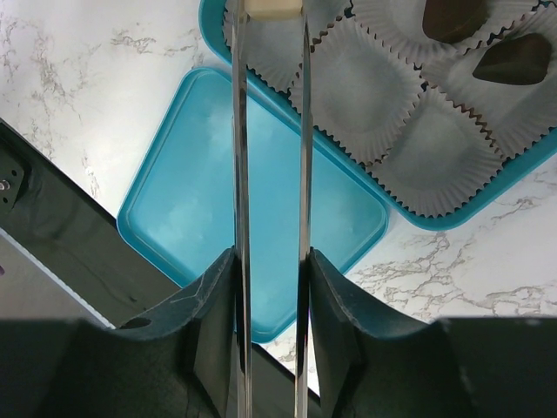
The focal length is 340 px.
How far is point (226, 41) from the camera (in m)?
0.201
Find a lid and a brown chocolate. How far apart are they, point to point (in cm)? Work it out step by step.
Lid: pixel (177, 212), depth ≈ 30.7 cm
Brown chocolate: pixel (517, 61), depth ≈ 17.5 cm
Offset in the image plane ≈ 23.0 cm
Depth offset = 30.7 − 17.5 = 13.2 cm
Straight-line distance = √(offset in the image plane² + depth offset²) = √(23.0² + 13.2²) = 26.5 cm
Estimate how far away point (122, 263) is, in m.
0.345
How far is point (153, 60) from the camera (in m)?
0.259
